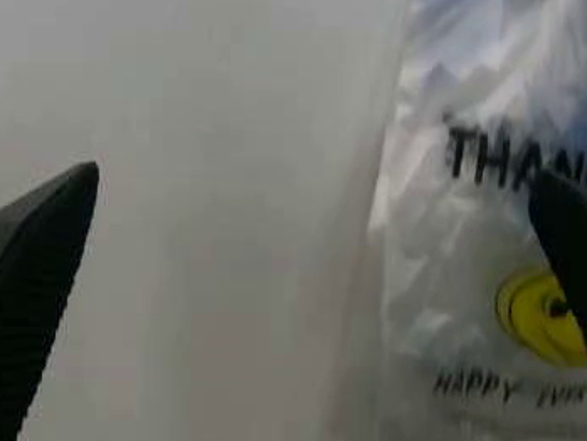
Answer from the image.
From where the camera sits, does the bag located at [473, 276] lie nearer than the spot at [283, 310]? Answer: yes
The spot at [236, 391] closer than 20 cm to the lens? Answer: no
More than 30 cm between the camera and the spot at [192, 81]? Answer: yes
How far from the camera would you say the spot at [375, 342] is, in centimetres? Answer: roughly 46.0 cm
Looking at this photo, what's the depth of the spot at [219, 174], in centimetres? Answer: roughly 46.2 cm
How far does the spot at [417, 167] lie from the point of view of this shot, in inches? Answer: roughly 17.0 in
